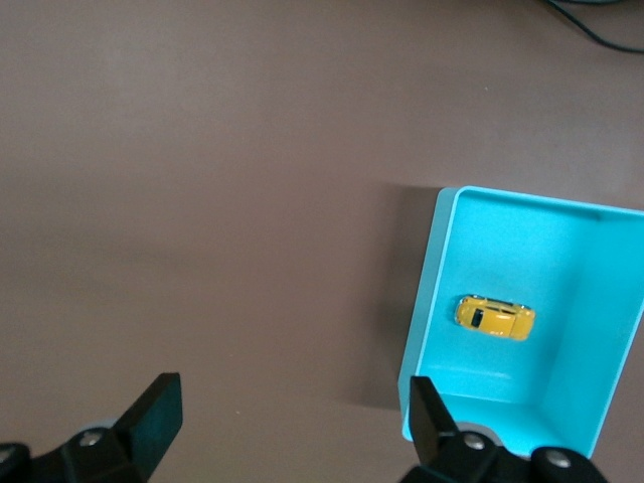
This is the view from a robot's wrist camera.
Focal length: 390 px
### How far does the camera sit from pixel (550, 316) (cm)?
about 54.9cm

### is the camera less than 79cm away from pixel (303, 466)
yes

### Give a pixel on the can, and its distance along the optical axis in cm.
No can in view, so I can't say.

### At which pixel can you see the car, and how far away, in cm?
(494, 317), 51.3cm

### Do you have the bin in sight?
yes

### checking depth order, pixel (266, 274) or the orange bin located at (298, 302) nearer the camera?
I don't see the orange bin anywhere in the frame.

